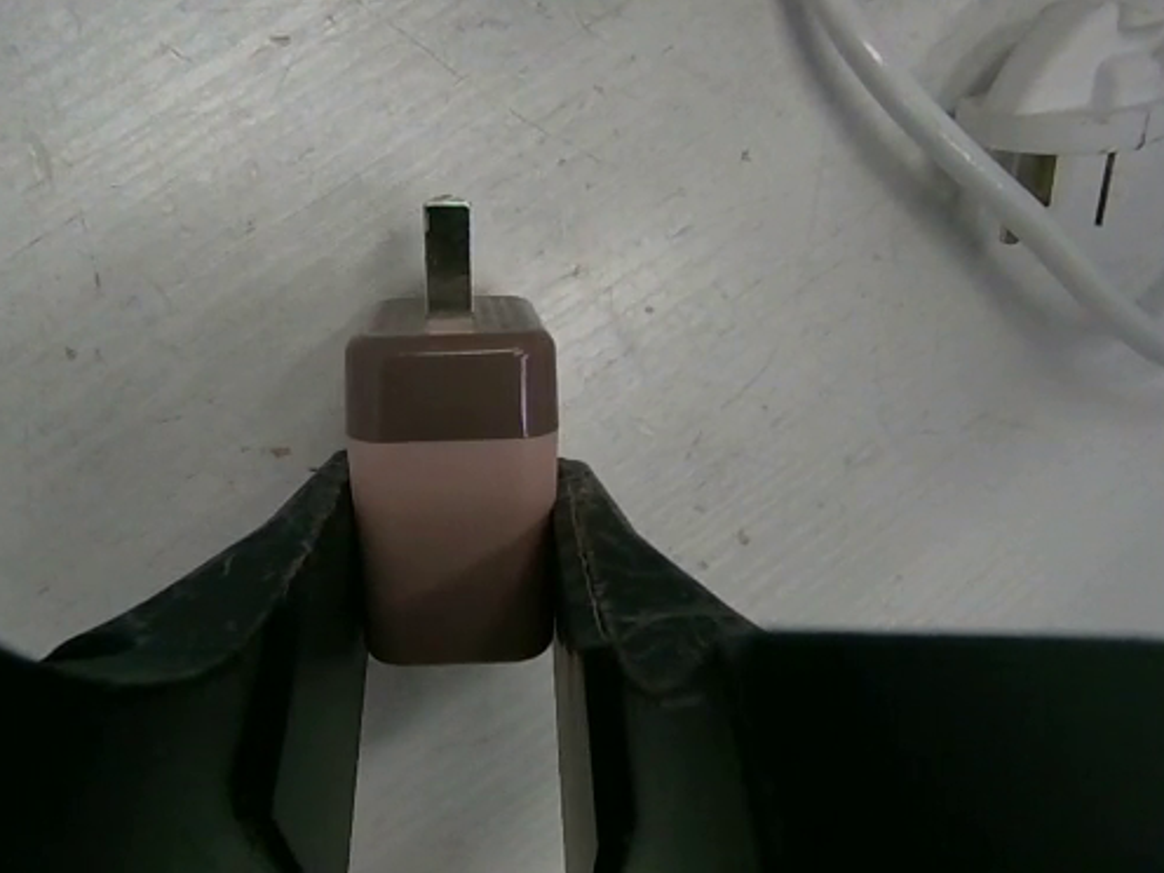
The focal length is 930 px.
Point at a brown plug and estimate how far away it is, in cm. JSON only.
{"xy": [454, 414], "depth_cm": 11.3}
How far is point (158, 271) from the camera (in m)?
0.140
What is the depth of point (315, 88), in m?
0.142
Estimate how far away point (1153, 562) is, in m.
0.214
